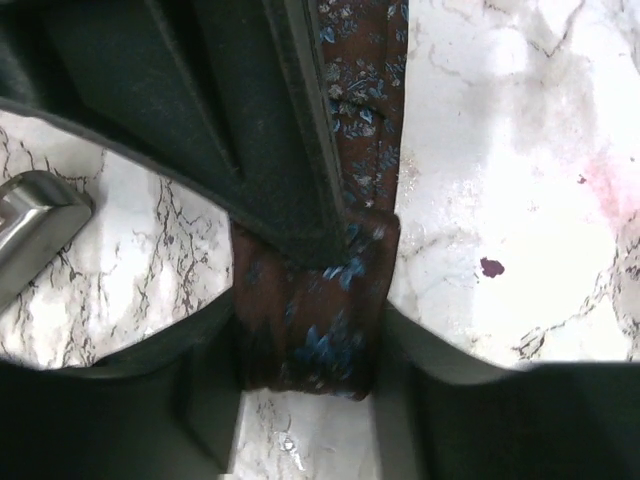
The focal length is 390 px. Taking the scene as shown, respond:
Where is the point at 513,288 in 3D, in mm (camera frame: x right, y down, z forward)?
(75, 17, 152)

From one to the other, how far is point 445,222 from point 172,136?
10.6 centimetres

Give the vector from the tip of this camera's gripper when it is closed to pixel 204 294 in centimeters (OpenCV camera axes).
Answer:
(-4.2, 0.2, 1.0)

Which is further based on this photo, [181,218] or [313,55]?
[181,218]

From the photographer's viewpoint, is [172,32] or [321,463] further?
[321,463]

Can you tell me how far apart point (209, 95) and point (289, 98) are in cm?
1.8

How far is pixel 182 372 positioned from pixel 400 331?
5.1 cm

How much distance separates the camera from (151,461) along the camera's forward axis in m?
0.06

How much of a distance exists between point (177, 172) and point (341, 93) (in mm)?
65

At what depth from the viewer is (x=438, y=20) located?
160 millimetres

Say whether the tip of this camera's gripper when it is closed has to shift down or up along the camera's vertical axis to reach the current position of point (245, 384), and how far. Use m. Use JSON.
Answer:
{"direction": "down", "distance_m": 0.022}

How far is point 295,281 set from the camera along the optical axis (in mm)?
111

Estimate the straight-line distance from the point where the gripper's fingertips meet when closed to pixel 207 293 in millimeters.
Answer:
42

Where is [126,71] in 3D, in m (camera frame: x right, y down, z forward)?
(-0.043, -0.038, 0.085)

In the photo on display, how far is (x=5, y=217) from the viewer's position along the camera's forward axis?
14.0 centimetres

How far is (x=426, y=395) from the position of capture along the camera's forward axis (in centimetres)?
4.4

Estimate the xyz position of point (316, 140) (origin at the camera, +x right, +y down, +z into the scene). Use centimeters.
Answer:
(-0.1, -2.3, 8.7)

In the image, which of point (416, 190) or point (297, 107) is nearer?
point (297, 107)

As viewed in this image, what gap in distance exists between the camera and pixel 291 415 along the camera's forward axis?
0.15m

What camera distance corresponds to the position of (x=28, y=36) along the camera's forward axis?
0.08 metres

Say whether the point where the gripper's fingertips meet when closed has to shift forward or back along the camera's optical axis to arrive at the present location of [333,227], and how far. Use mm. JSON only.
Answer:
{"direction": "back", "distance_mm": 45}

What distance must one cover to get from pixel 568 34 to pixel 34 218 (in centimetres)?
21.8

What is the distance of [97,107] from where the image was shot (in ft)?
0.30

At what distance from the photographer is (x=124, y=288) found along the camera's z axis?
0.16 m

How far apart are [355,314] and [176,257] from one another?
8.8cm
